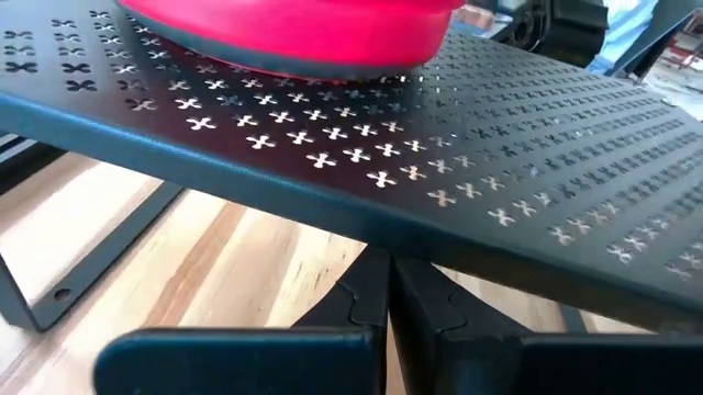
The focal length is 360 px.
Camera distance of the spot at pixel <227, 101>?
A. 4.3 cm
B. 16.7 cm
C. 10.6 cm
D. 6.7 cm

C.

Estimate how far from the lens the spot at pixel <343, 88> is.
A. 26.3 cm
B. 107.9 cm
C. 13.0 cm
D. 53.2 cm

C.

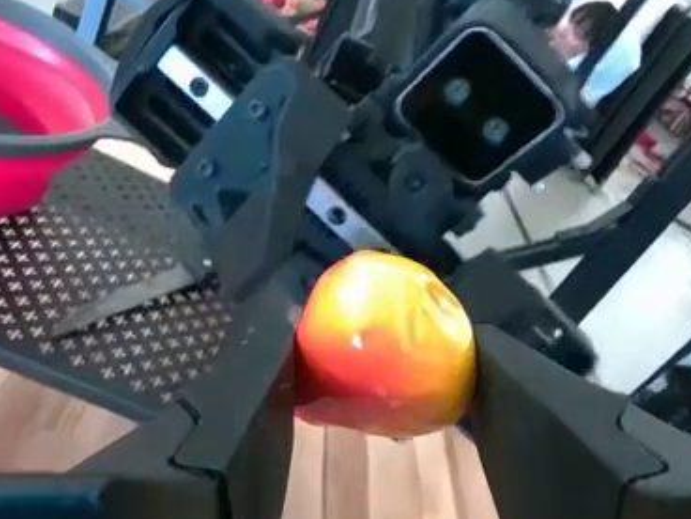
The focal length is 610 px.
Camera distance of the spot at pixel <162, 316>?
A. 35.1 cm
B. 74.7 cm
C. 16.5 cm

A.

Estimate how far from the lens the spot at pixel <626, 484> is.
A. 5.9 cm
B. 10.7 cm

A.

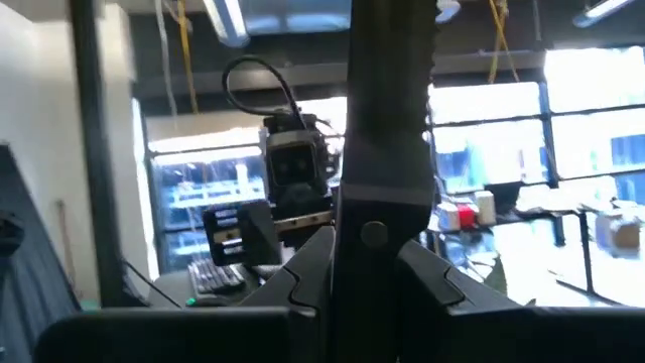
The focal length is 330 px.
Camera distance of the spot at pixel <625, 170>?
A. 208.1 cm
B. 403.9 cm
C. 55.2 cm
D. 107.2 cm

B.

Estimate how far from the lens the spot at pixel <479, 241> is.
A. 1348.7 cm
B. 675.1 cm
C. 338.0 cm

C.

